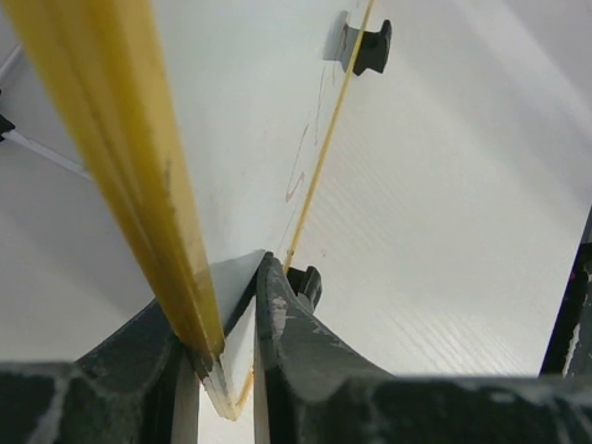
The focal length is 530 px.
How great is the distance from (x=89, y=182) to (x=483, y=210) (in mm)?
255

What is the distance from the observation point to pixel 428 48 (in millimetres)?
358

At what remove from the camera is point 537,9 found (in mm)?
438

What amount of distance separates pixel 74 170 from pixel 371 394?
209 millimetres

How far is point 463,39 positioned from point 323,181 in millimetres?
171

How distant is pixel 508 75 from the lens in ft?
1.32

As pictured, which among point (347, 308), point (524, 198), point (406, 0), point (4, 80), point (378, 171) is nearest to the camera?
point (4, 80)

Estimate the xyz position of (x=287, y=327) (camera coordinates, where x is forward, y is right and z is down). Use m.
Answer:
(0.093, -0.002, 0.018)

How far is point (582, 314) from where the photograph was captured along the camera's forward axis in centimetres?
40.4

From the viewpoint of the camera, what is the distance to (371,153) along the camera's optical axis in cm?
31.5

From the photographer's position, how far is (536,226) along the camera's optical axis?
0.39 metres

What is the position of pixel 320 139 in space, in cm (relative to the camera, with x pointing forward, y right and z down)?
(29.2, 1.2, -4.5)

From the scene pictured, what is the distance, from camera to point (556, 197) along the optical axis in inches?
16.24

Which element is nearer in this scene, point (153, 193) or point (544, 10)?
point (153, 193)

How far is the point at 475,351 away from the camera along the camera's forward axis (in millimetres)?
340

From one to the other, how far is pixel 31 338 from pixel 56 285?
2.2 centimetres

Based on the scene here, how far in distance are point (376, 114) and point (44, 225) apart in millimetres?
199

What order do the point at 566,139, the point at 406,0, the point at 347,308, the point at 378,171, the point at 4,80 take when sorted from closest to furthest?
the point at 4,80 → the point at 347,308 → the point at 378,171 → the point at 406,0 → the point at 566,139

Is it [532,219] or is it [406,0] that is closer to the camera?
[406,0]

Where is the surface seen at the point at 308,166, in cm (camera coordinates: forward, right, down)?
(28.1, 0.6, -2.9)

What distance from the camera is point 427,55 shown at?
0.36 meters

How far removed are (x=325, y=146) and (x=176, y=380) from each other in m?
0.23
